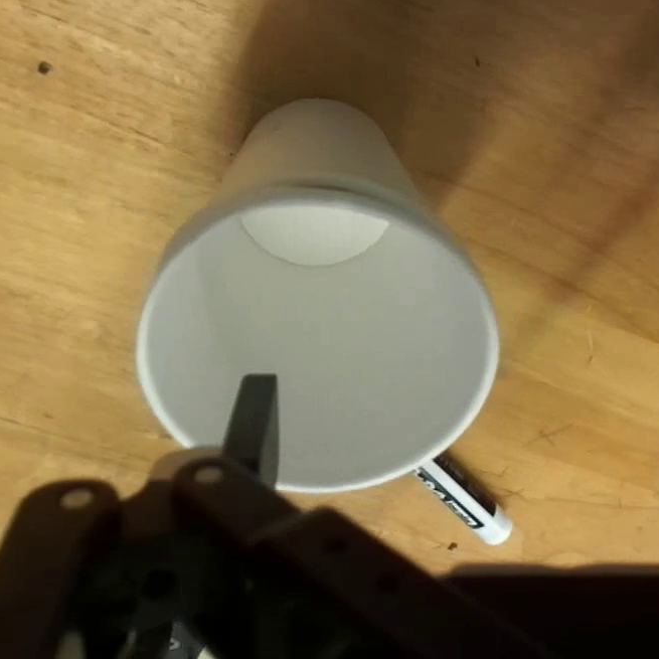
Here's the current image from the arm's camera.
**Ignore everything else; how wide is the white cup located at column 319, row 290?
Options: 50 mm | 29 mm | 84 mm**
84 mm

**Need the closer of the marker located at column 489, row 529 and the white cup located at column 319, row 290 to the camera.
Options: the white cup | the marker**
the white cup

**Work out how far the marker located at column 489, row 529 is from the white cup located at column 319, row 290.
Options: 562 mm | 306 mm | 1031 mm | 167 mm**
167 mm

